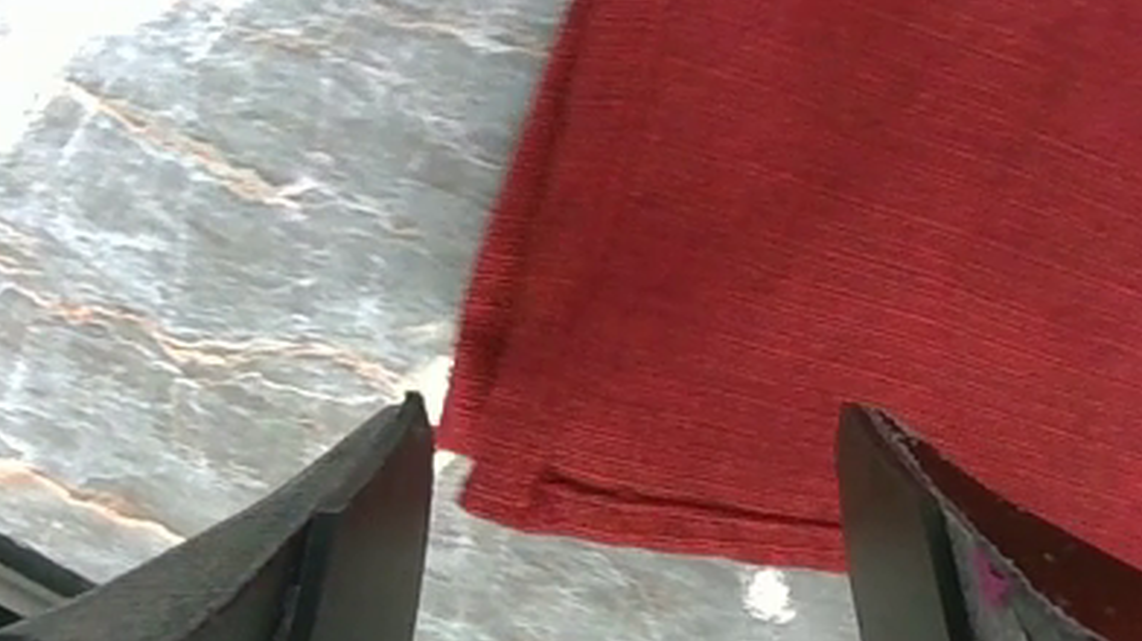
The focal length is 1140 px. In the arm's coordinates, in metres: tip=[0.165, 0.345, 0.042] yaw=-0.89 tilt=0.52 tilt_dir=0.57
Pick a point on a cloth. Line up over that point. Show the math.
Cloth: pixel (1070, 62)
Where the gripper would land: (622, 345)
Error right in the picture ≈ 0.064 m
Error up in the picture ≈ 0.043 m
Picture right, in the arm's axes = (cos(yaw), sin(yaw)) = (cos(-0.89), sin(-0.89)) = (0.629, -0.777)
Picture up, in the arm's axes = (-sin(yaw), cos(yaw)) = (0.777, 0.629)
Move = error right * picture right + error up * picture up = 0.064 * (0.629, -0.777) + 0.043 * (0.777, 0.629) = (0.074, -0.023) m
New position = tip + move = (0.165, 0.345) + (0.074, -0.023) = (0.239, 0.322) m
Distance to move = sqrt(0.074^2 + (-0.023)^2) = 0.077 m
Already lined up (within 0.02 m)? 0.077 >= 0.02, so no
